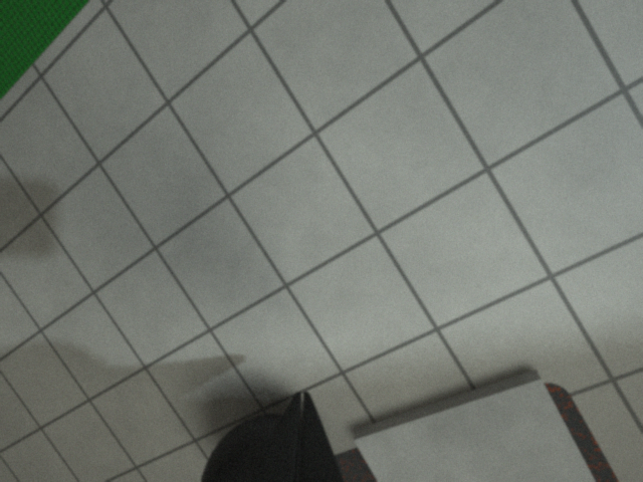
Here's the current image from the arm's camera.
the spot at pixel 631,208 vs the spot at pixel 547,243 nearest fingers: the spot at pixel 547,243
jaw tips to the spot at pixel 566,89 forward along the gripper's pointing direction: 1.8 cm
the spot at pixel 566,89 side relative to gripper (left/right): right
